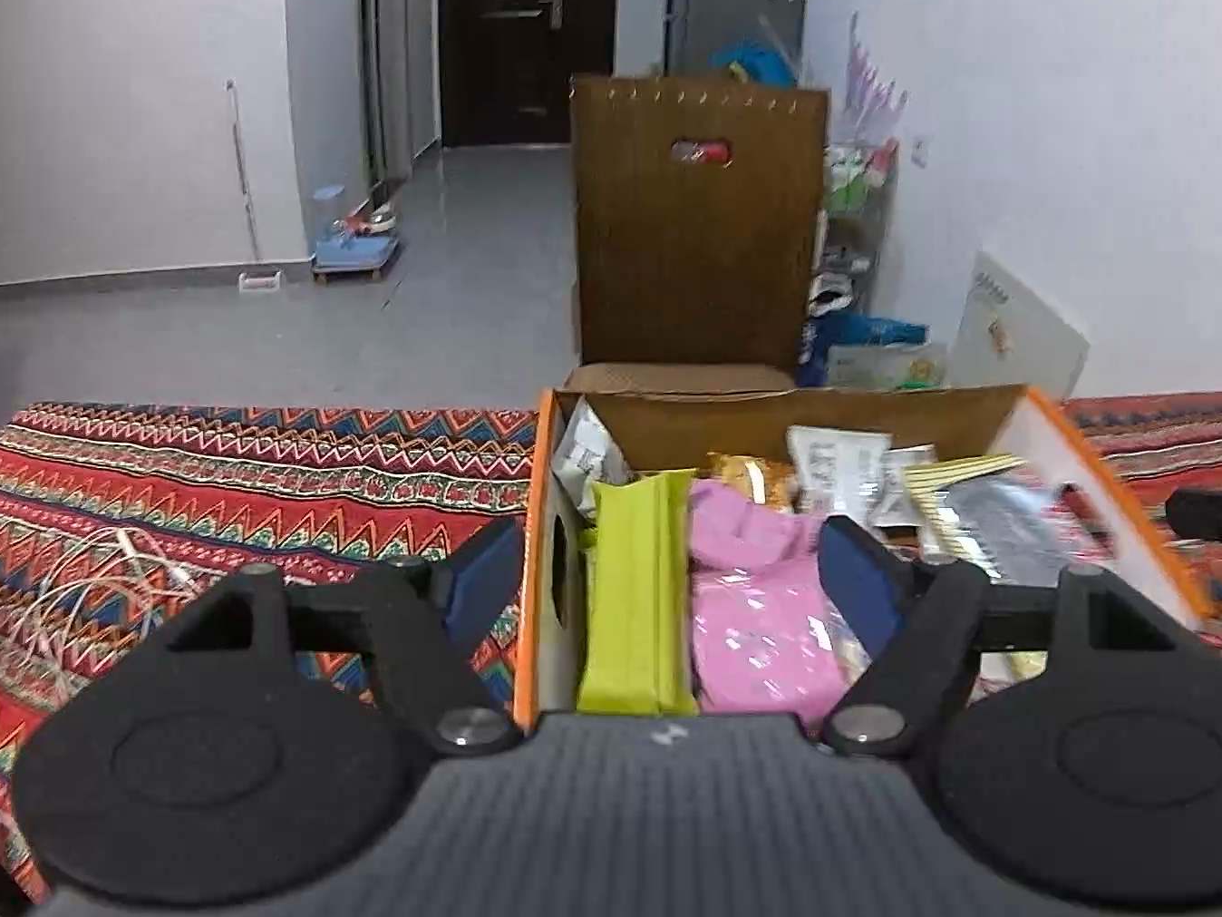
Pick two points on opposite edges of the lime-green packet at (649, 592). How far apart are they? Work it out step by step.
Actual size ≈ 4.5 cm
Edge pixels: (586, 594), (688, 592)
Size in the image = √((688 - 586)² + (594 - 592)²) = 102 px
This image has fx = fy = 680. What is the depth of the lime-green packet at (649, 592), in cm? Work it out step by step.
Depth = focal length × actual size / size in the image = 680 × 4.5 / 102 = 30.0 cm
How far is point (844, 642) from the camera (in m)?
0.29
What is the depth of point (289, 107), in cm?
206.7
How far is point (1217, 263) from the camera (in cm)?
71.5
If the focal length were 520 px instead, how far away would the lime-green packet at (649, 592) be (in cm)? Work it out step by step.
Depth = focal length × actual size / size in the image = 520 × 4.5 / 102 = 22.9 cm
